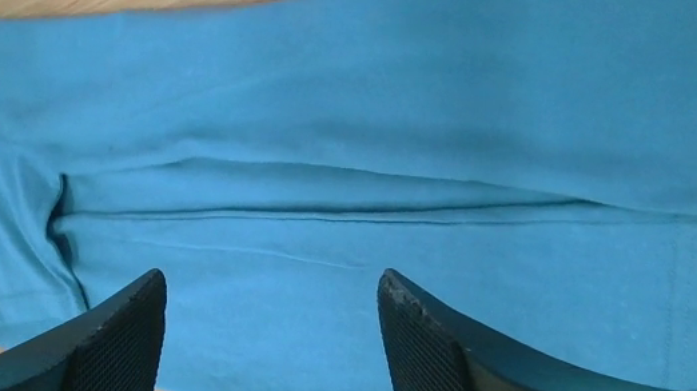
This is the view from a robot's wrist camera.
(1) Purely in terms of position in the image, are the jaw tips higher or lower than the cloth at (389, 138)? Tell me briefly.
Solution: The jaw tips are lower in the image.
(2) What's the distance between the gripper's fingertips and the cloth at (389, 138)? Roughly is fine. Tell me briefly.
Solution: Something like 145 millimetres.
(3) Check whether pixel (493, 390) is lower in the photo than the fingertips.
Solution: Yes.
